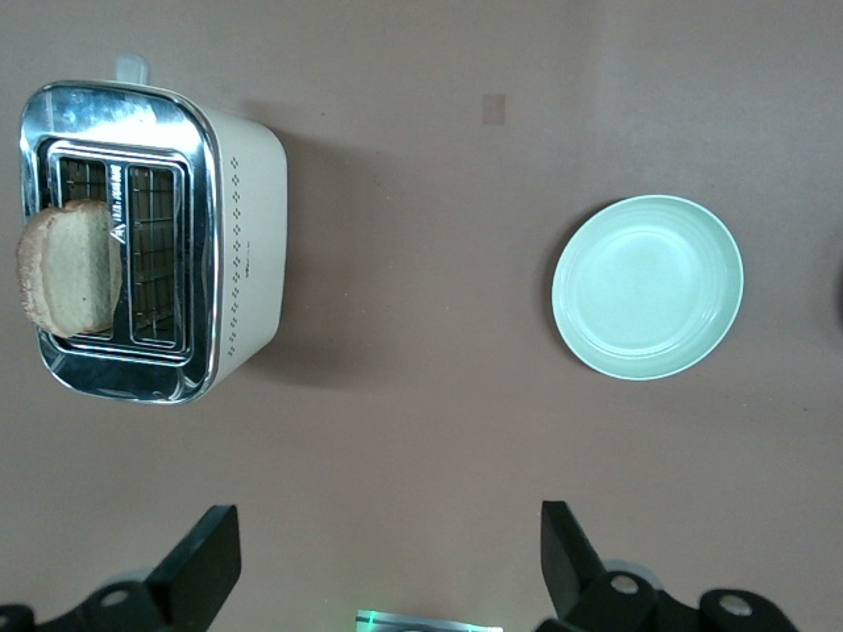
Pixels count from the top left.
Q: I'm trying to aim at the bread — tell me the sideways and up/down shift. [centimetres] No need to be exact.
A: 25 left; 9 up
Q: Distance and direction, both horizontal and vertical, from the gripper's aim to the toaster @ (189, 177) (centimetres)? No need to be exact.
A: 16 left; 15 up
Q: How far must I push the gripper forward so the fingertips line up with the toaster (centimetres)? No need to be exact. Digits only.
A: 22
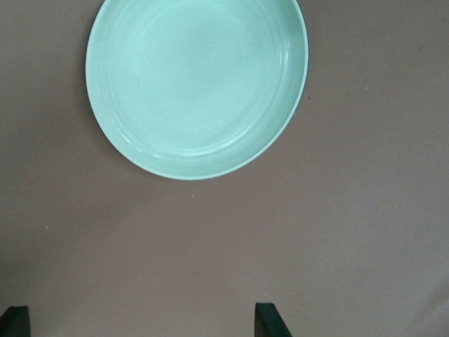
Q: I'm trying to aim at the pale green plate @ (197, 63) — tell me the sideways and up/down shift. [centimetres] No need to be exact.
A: 4 right; 14 up
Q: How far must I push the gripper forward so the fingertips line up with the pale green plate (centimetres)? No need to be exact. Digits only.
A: 19
